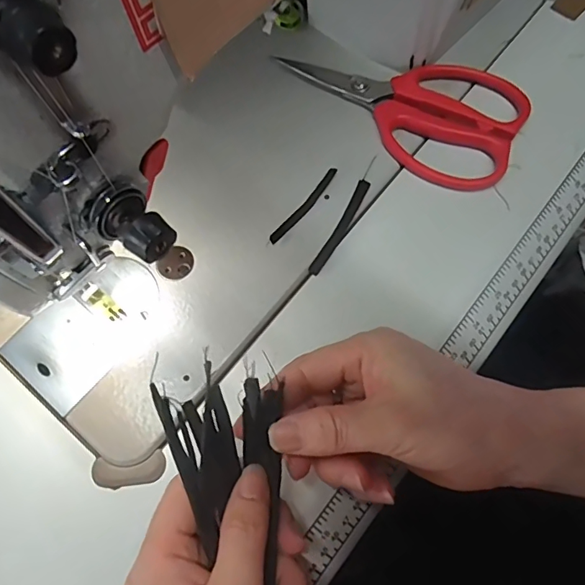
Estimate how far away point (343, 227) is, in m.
0.313
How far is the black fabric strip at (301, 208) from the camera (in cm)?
32.1
